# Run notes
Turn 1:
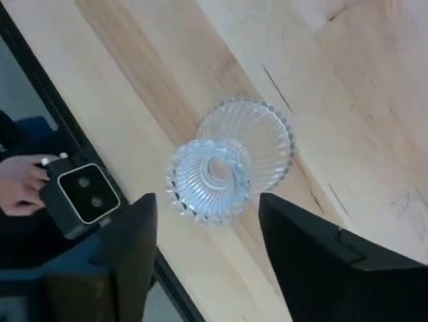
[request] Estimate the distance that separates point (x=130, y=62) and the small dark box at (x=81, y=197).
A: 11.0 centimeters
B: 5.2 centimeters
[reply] A
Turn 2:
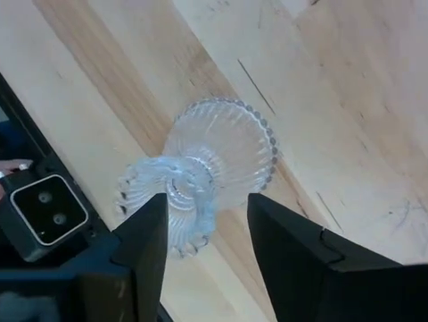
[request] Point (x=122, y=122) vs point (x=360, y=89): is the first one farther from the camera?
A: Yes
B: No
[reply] A
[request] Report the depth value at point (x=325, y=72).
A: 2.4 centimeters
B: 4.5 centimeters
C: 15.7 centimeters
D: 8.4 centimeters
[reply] C
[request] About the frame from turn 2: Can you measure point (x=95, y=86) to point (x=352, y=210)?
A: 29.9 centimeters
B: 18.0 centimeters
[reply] B
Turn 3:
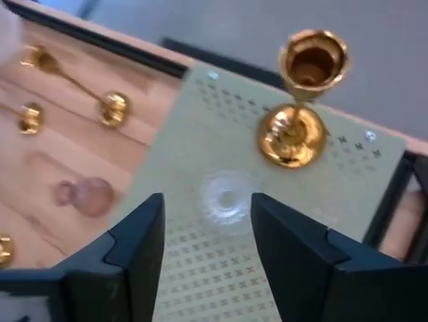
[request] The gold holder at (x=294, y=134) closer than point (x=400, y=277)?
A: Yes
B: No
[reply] B
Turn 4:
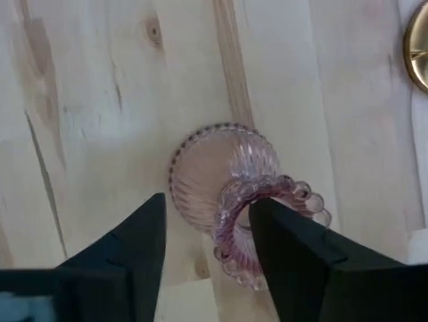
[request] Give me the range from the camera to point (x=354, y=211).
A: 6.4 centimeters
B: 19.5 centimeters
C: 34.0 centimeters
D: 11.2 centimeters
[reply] B
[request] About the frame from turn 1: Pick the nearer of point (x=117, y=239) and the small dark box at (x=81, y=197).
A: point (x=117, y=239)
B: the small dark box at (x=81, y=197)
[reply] A
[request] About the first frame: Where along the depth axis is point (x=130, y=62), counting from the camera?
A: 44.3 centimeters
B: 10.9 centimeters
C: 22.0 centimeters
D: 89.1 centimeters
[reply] C
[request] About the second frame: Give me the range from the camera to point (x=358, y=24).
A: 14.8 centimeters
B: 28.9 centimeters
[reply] A
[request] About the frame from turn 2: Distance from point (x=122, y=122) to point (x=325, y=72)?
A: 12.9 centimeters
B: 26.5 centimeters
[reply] A
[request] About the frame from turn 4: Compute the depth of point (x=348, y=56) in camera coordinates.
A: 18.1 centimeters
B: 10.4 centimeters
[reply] A
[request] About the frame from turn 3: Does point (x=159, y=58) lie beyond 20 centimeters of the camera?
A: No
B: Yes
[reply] B
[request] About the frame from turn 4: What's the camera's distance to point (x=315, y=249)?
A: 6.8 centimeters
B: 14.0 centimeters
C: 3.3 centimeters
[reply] A
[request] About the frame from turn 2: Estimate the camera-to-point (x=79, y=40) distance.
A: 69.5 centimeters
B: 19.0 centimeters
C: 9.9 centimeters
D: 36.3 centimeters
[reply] B
